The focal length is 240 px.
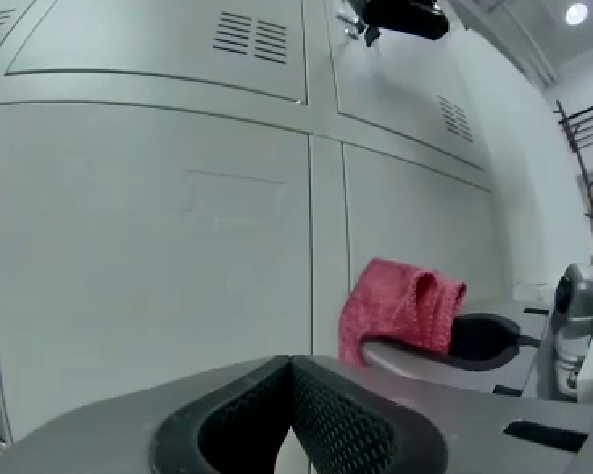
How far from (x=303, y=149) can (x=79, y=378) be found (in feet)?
0.710

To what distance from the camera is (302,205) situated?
0.570 feet

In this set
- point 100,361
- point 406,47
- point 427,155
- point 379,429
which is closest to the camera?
point 379,429

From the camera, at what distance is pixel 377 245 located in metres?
0.196

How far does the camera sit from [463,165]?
11.03 inches

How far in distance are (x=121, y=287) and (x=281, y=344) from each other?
0.104 metres

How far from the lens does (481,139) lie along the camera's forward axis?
1.064ft

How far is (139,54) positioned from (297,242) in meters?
0.193

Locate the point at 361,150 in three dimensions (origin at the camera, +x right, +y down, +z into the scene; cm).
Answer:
(5.8, -7.7, 20.7)

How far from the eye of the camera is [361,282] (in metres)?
0.175

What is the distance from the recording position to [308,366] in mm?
95

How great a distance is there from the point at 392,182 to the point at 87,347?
0.262 metres

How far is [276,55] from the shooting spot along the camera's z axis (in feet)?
0.625

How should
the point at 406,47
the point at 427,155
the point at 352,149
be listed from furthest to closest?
the point at 406,47
the point at 427,155
the point at 352,149

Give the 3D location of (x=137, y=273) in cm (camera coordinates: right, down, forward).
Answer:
(-9.2, 2.1, 12.4)

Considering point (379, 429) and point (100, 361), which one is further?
point (100, 361)

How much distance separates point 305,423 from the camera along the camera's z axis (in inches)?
3.52

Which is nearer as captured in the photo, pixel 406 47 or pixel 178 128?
pixel 178 128

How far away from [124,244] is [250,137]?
0.110 m

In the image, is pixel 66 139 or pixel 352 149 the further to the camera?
pixel 352 149

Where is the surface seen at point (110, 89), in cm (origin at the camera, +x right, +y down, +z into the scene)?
(-13.1, -10.6, 13.0)

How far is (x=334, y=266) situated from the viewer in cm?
17.6

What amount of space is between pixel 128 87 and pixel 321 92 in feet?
0.523
